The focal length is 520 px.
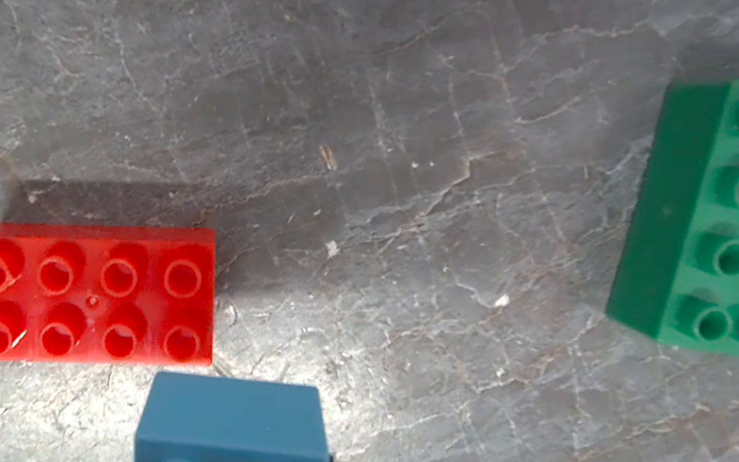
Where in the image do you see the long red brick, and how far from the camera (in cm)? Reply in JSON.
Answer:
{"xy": [89, 295], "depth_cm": 12.1}

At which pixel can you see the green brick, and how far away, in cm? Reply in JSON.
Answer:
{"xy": [737, 225], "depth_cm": 16.6}

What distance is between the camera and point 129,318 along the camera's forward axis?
0.124 metres

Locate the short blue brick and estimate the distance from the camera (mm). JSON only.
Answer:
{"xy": [234, 442], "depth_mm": 84}

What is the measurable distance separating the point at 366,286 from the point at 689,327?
8.0cm

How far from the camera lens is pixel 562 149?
0.561 ft

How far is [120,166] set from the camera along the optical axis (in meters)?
0.136

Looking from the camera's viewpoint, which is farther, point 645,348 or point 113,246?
point 645,348

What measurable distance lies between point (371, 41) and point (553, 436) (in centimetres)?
12.6

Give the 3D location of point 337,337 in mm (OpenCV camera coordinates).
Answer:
(-11, 30, 162)

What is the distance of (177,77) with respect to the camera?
0.448ft

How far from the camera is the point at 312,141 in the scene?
0.150 m

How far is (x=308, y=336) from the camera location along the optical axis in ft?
0.523

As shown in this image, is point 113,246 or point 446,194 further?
point 446,194

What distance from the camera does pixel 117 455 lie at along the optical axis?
14.9cm

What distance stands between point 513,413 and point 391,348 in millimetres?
43

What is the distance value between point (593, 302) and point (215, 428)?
13.1cm

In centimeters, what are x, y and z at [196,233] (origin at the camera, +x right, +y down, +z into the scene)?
(-4.7, 0.1, 13.8)

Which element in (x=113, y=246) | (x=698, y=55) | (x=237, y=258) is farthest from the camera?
(x=698, y=55)

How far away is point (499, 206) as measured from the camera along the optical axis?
0.554 ft
